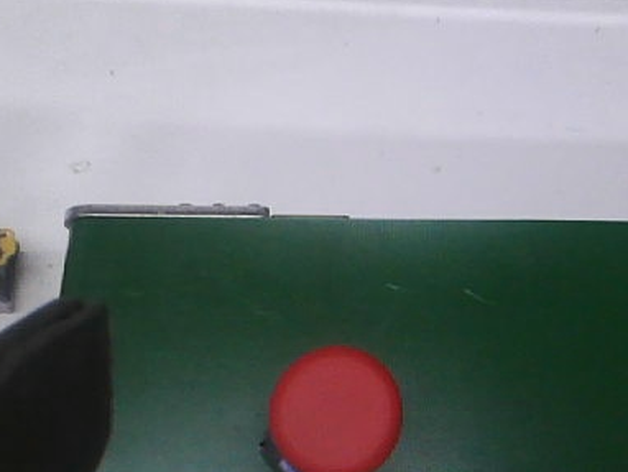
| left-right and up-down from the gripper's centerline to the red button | Left by 0.6 in, down by 2.8 in. |
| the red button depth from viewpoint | 8.8 in. |
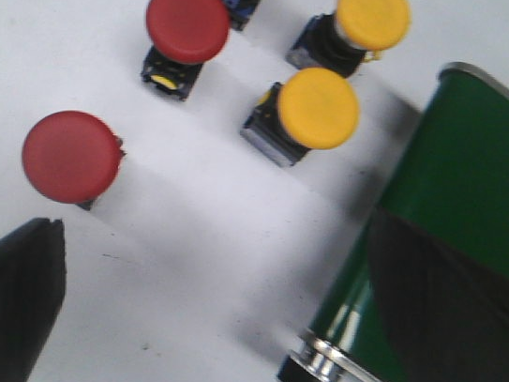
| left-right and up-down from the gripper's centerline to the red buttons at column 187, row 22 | Left by 0.5 in, up by 2.0 in. |
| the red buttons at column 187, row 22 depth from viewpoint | 8.1 in. |
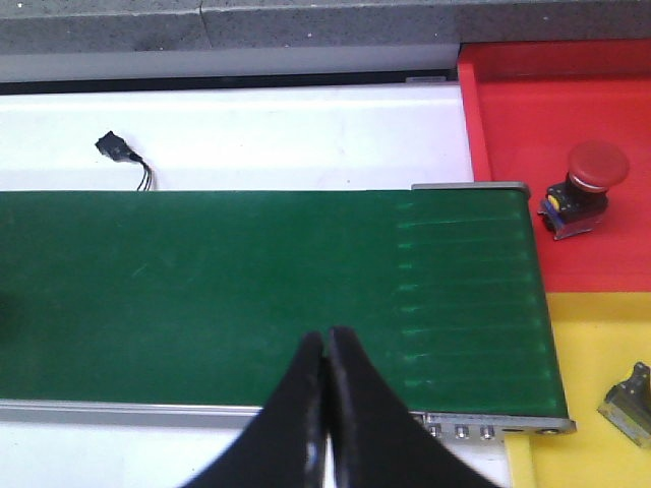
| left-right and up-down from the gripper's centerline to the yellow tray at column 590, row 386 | Right by 6.7 in, down by 5.4 in. |
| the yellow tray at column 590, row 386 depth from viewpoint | 12.8 in. |
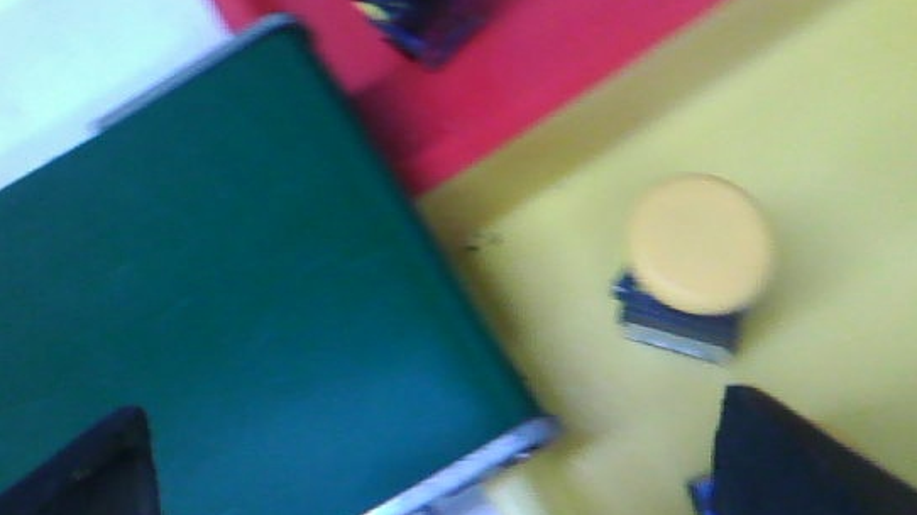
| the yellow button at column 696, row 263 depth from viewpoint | 7.9 in. |
